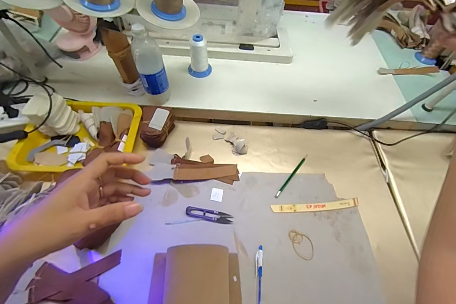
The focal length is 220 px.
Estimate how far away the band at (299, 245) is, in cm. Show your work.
Edge pixels: (294, 229), (307, 261)
Physical size parallel to the image plane: about 7.1 cm
Apparent size = sqrt((307 - 294)^2 + (261 - 229)^2) = 35 px
Depth = focal length * physical size / apparent size = 220 * 7.1 / 35 = 44.6 cm
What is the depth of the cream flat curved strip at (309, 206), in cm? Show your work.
Edge pixels: (271, 210), (358, 203)
Physical size parallel to the image plane: about 19.8 cm
Apparent size = sqrt((358 - 271)^2 + (210 - 203)^2) = 87 px
Depth = focal length * physical size / apparent size = 220 * 19.8 / 87 = 50.1 cm
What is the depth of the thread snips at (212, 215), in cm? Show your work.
Edge pixels: (185, 211), (232, 219)
Physical size parallel to the image plane: about 10.3 cm
Apparent size = sqrt((232 - 185)^2 + (219 - 211)^2) = 48 px
Depth = focal length * physical size / apparent size = 220 * 10.3 / 48 = 47.2 cm
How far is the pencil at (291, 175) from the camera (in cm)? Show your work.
Edge pixels: (305, 156), (275, 198)
Physical size parallel to the image plane: about 12.5 cm
Apparent size = sqrt((305 - 275)^2 + (198 - 156)^2) = 52 px
Depth = focal length * physical size / apparent size = 220 * 12.5 / 52 = 52.9 cm
